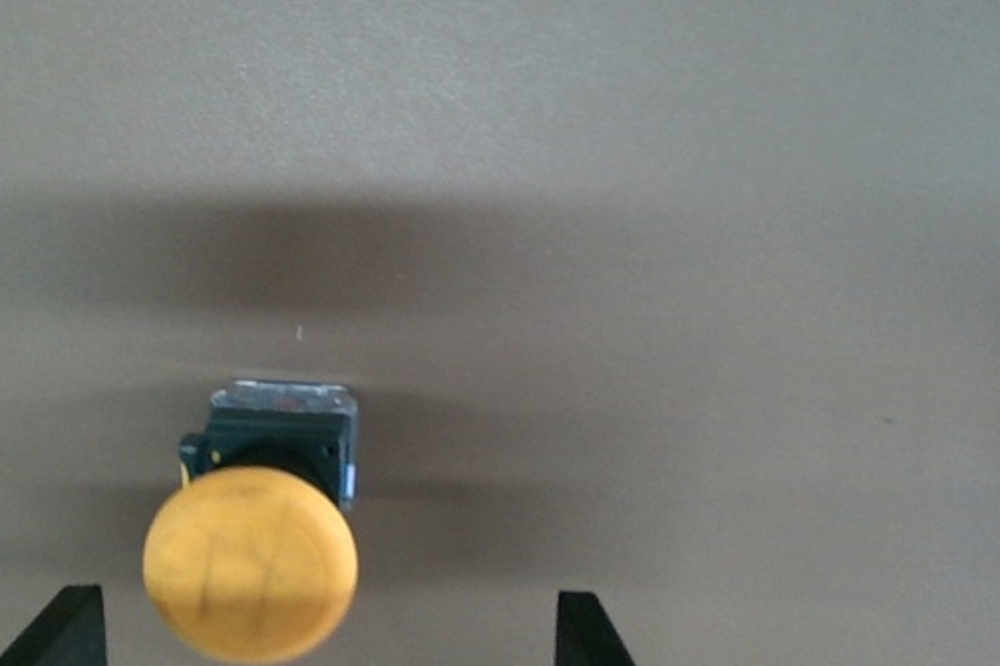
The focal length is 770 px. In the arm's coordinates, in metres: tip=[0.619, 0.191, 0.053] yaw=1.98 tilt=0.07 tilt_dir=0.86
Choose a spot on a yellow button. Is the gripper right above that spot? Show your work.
Yellow button: pixel (247, 563)
Where the gripper would land: (343, 507)
Offset right in the image: about -0.015 m
Offset up in the image: about 0.024 m, ignoring height (the point only appears below the landing spot because of the viewpoint)
Image right, in the arm's axes = (cos(yaw), sin(yaw)) = (cos(1.98), sin(1.98)) = (-0.398, 0.917)
Image up, in the arm's axes = (-sin(yaw), cos(yaw)) = (-0.917, -0.398)
Move = offset right * image right + offset up * image up = -0.015 * (-0.398, 0.917) + 0.024 * (-0.917, -0.398) = (-0.016, -0.023) m
New position = tip + move = (0.619, 0.191) + (-0.016, -0.023) = (0.603, 0.168) m
Length of the move = sqrt((-0.016)^2 + (-0.023)^2) = 0.028 m
Lined up (within 0.02 m)? 0.028 >= 0.02, so no
